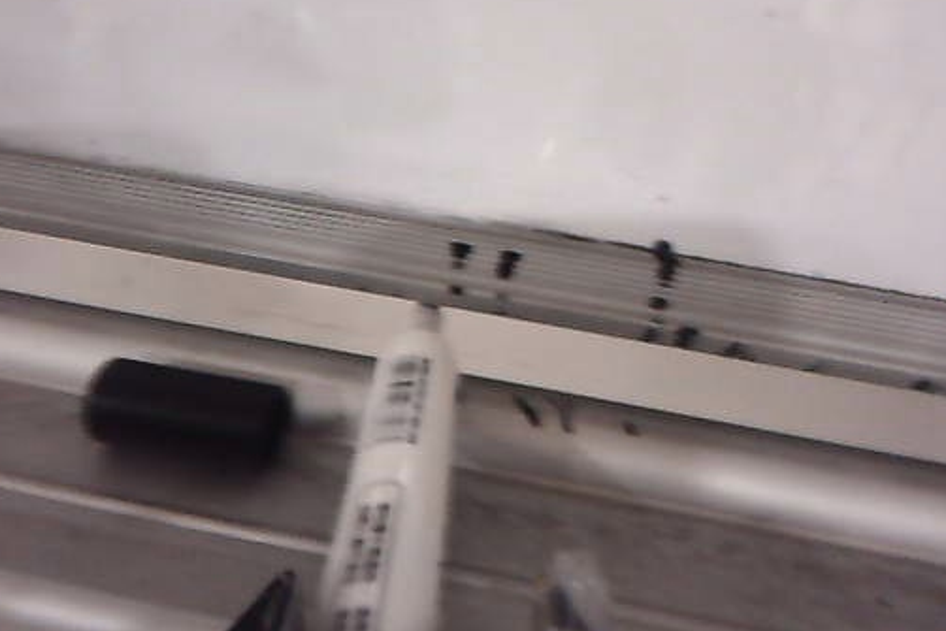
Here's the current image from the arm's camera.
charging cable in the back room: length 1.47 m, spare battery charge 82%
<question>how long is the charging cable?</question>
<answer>1.47 m</answer>
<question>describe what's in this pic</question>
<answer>A blurry close-up of a white marker with black print and a black cap lying near it, on a grey grooved ledge with black ink marks below a white surface.</answer>
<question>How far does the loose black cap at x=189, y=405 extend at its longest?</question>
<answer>Around 36 millimetres</answer>
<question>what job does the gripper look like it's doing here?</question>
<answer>It seems to be handling an uncapped marker at what looks like a whiteboard tray.</answer>
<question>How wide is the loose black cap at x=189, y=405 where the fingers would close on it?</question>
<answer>Around 14 millimetres</answer>
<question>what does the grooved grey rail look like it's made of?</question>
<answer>It looks like metal, probably aluminium.</answer>
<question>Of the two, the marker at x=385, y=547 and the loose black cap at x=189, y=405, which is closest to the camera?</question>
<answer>The marker</answer>
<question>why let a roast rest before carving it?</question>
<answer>Resting helps the meat hold onto its juices when it's cut.</answer>
